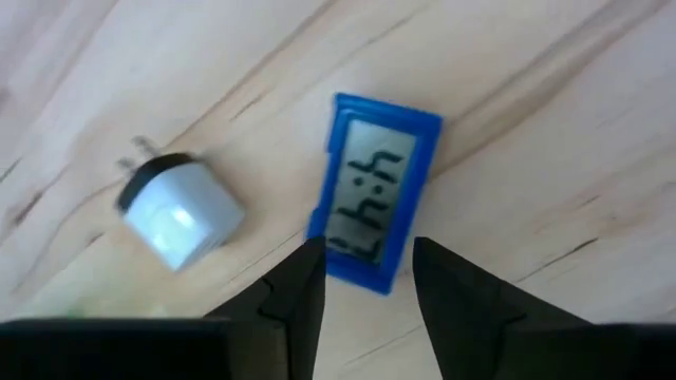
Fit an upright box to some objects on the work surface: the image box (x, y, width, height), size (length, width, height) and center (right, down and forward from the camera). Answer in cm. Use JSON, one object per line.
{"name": "white power adapter", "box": [116, 137, 128, 133], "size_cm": [4.7, 2.9, 2.9], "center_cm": [-6.1, 0.3, 13.4]}

